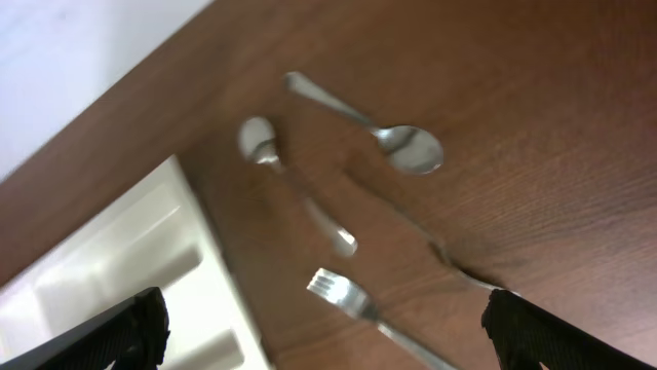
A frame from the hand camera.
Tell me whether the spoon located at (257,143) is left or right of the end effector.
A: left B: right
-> A
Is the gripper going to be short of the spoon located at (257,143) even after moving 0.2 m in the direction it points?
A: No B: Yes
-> B
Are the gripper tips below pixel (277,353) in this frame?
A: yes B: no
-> B
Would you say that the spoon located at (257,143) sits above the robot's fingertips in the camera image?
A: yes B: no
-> A
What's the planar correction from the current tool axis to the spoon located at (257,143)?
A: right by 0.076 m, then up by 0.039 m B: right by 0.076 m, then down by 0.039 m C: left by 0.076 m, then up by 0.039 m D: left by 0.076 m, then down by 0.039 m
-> D
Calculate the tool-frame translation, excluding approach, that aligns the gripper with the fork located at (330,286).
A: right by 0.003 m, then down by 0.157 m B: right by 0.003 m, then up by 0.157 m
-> A
